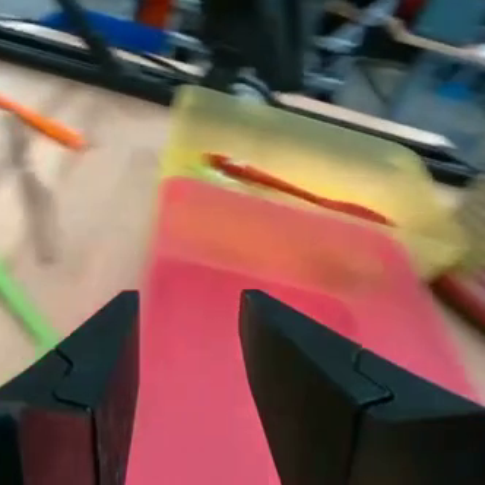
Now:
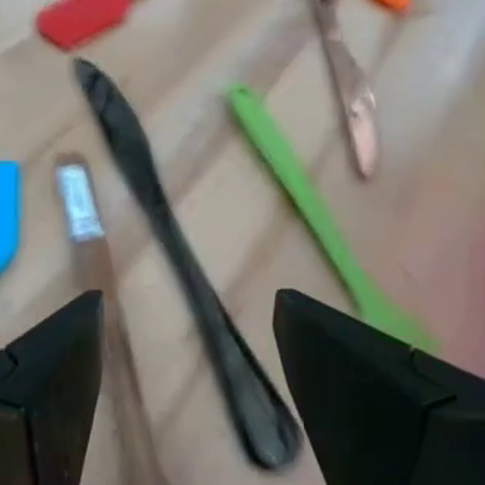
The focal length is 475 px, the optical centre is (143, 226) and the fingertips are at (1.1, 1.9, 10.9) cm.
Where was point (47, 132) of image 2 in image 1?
out of view
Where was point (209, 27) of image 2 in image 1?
out of view
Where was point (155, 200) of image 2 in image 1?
out of view
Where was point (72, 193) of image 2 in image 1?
out of view
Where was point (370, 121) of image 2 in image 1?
[53, 224]
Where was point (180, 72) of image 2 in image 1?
out of view
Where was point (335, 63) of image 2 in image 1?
[28, 188]
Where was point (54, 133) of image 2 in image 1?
out of view
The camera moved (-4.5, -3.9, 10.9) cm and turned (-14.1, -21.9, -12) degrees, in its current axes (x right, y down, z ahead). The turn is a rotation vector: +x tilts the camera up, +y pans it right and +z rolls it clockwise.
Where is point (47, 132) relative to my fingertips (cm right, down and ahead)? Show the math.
Same point in image 1: out of view, so can't triangulate
Estimated depth ≈ 24.7 cm
Right of the camera = (x - centre x) * depth / focal length = (47 - 143) * 24.7 / 475 = -5.0 cm
Down from the camera = (y - centre y) * depth / focal length = (132 - 226) * 24.7 / 475 = -4.9 cm
Offset = (right, down, depth) - fingertips = (-5.0, -4.9, 24.7) - (1.1, 1.9, 10.9) = (-6.1, -6.8, 13.8) cm
Is that point where the fingertips would close? no
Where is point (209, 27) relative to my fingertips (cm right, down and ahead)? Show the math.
Same point in image 1: out of view, so can't triangulate
Estimated depth ≈ 31.9 cm
Right of the camera ≈ 4.5 cm
Down from the camera ≈ -13.5 cm
Offset = (right, down, depth) - fingertips = (4.5, -13.5, 31.9) - (1.1, 1.9, 10.9) = (3.4, -15.4, 21.0) cm
Is that point where the fingertips would close? no
